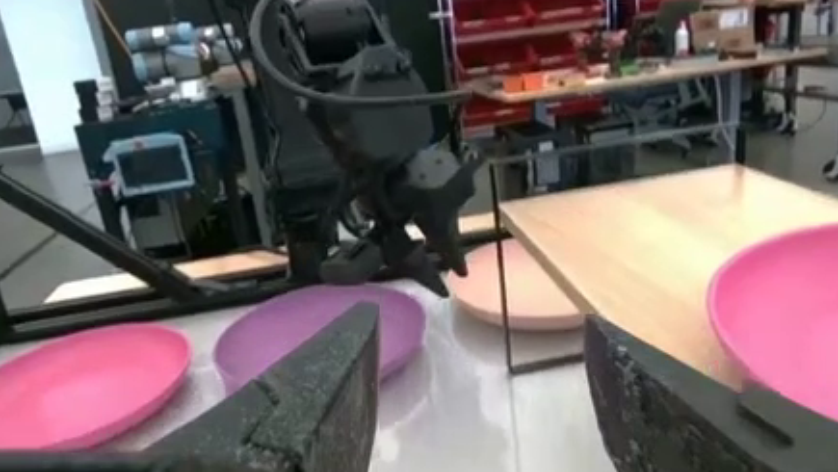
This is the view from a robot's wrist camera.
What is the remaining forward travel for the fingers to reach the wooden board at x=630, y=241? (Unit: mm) Ignoring sideways offset, the wooden board at x=630, y=241 is ahead of the fingertips along the gripper's axis by 243 millimeters.
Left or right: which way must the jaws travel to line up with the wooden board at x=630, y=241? To grasp the wooden board at x=630, y=241, the jaws have to slide right.
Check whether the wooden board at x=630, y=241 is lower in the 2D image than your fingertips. No.
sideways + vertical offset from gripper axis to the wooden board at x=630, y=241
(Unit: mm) Aligning the claw with the wooden board at x=630, y=241 in the gripper's own frame takes 117 millimeters right and 87 millimeters down.
